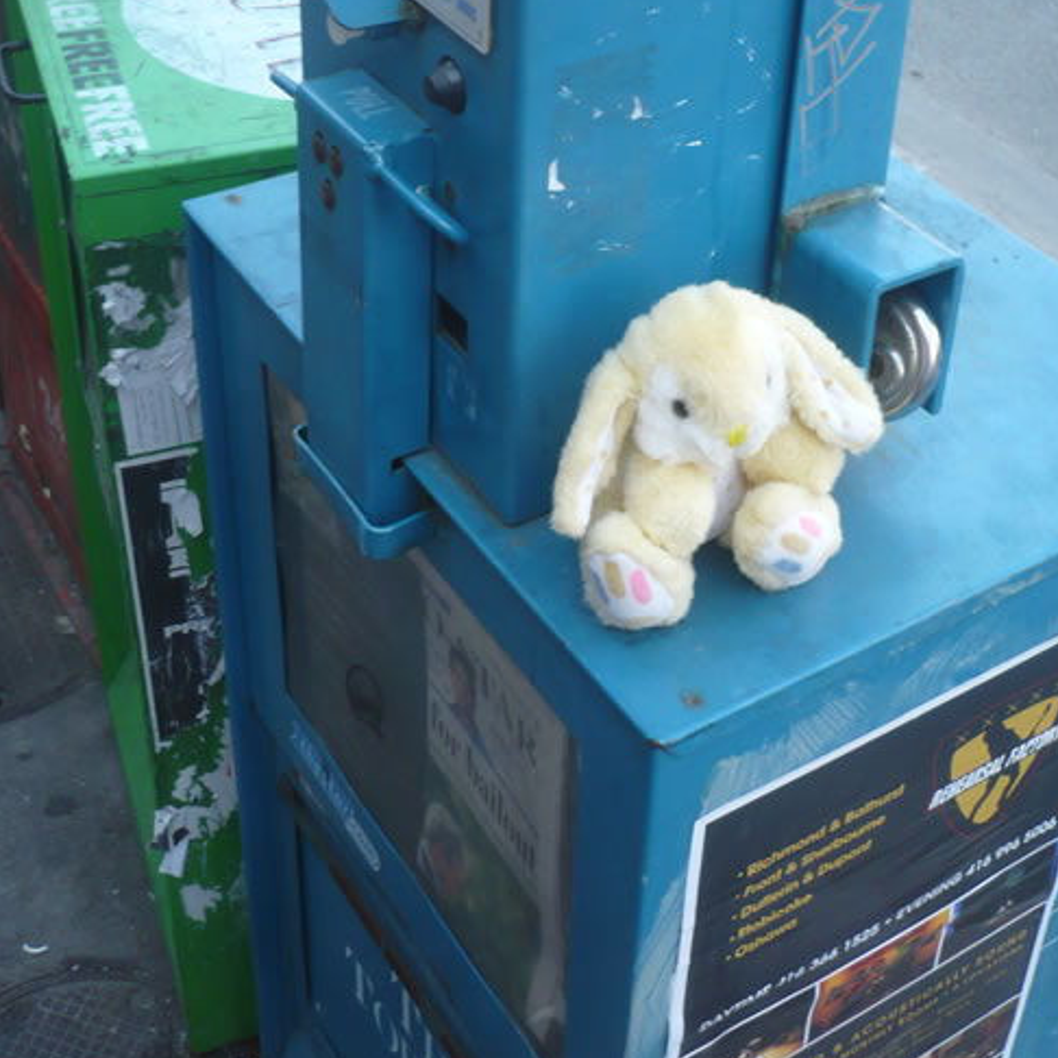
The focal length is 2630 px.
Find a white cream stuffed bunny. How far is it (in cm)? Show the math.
Pixel: (708, 451)
Opposite edges: (586, 595), (813, 325)
Size in pixels = sqrt((813 - 586)**2 + (595 - 325)**2) = 353 px
Physical size ~ 19.2 cm
Depth = focal length * physical size / size in pixels = 2630 * 19.2 / 353 = 143.0 cm
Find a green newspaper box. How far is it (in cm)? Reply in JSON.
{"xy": [125, 342], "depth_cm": 193.1}
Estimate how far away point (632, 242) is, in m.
1.460
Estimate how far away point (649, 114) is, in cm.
142.6
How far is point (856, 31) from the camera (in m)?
1.486
